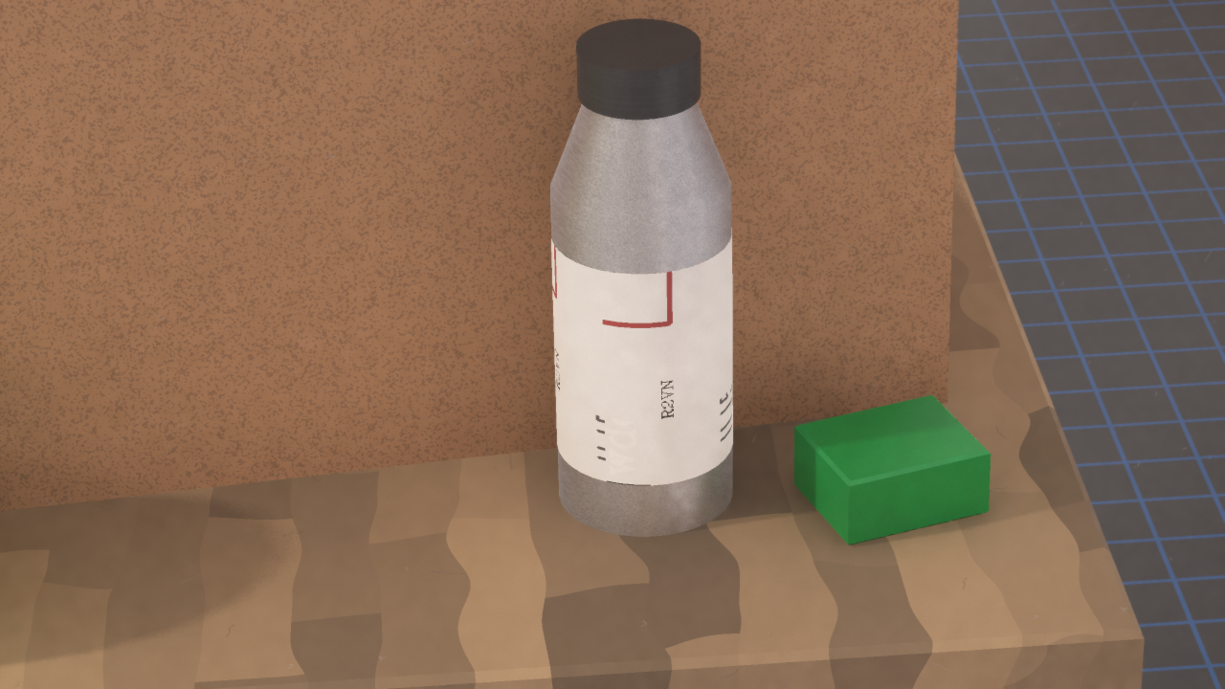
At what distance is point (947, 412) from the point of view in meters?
0.960

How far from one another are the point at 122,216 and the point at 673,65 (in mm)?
144

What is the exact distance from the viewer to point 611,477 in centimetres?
93.9

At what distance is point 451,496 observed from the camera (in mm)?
965

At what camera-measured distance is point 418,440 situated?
97.6 centimetres

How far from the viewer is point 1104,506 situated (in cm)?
275.7

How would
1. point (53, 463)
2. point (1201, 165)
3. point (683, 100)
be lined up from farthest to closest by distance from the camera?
point (1201, 165)
point (53, 463)
point (683, 100)

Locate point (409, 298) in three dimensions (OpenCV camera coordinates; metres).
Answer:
(-0.052, -0.012, 0.956)

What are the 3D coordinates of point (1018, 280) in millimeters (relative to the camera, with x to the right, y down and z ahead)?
(331, -52, 3068)

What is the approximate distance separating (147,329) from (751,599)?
167 millimetres

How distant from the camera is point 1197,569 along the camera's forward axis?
8.792ft

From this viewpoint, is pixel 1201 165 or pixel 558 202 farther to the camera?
pixel 1201 165

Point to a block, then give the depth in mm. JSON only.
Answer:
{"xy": [891, 469], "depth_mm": 936}

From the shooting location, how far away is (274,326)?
3.124ft

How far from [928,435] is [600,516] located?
0.085m

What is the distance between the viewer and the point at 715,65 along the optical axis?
0.941 m

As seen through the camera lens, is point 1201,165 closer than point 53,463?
No

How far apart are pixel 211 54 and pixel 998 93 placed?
2513 millimetres
